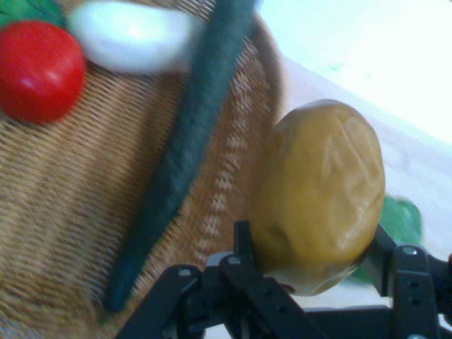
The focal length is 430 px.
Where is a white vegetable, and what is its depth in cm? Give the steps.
Position in the image: (135, 34)
Opposite edges: (69, 28), (188, 48)
Span in pixels = sqrt((188 - 69)^2 + (48 - 28)^2) = 121 px
Actual span: about 9.7 cm
Distance from the camera = focal length * actual span / span in pixels = 430 * 9.7 / 121 = 34.5 cm
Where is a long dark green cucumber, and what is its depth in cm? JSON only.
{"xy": [187, 140], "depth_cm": 33.4}
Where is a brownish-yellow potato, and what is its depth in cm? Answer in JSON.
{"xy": [321, 190], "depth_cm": 14.5}
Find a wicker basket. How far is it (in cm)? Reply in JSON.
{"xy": [63, 212], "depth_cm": 33.9}
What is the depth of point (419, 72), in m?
0.52
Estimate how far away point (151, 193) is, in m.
0.33
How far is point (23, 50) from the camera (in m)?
0.31
